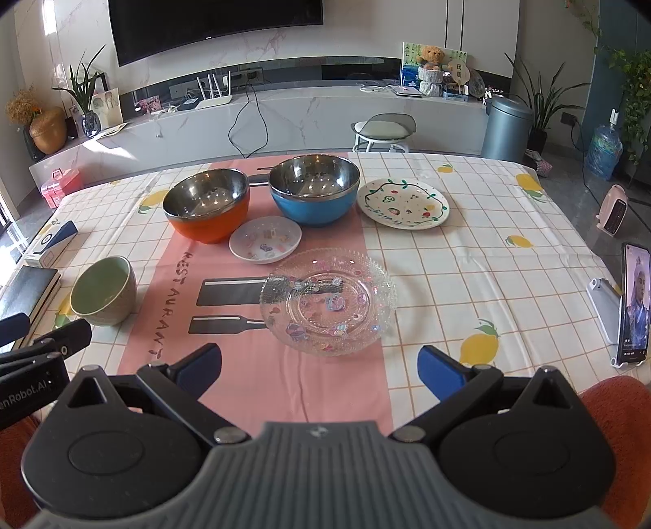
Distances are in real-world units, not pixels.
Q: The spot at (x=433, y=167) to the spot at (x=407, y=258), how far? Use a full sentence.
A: As the crow flies, the spot at (x=433, y=167) to the spot at (x=407, y=258) is 11.2 inches.
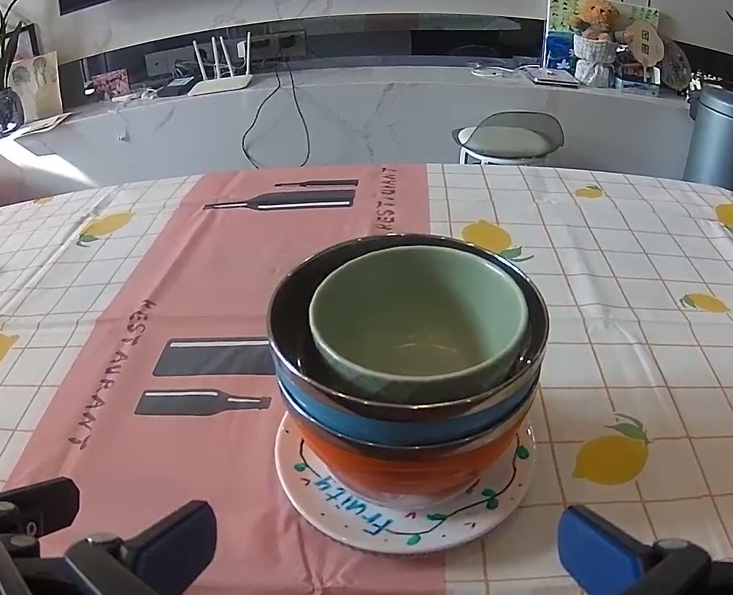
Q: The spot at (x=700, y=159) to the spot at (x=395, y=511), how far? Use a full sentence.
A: As the crow flies, the spot at (x=700, y=159) to the spot at (x=395, y=511) is 61.4 inches.
